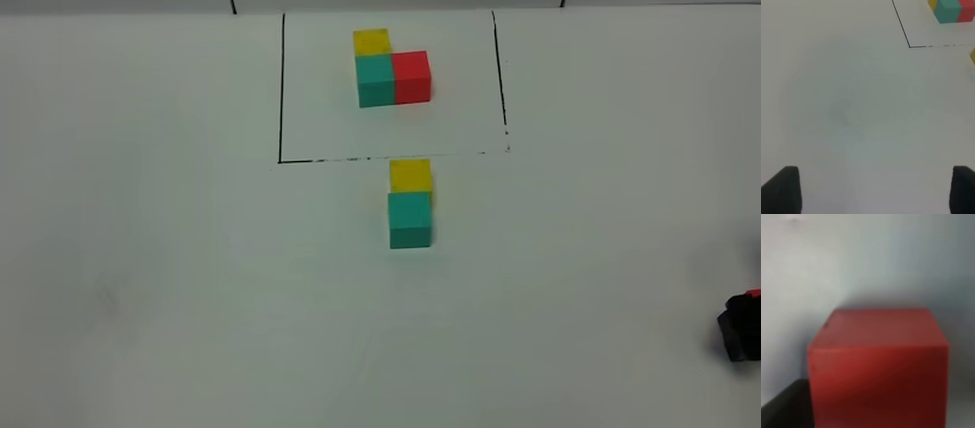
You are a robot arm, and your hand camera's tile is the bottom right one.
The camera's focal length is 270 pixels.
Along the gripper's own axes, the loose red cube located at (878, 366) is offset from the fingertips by 0.9 cm to the left, 2.8 cm up and 2.5 cm back.
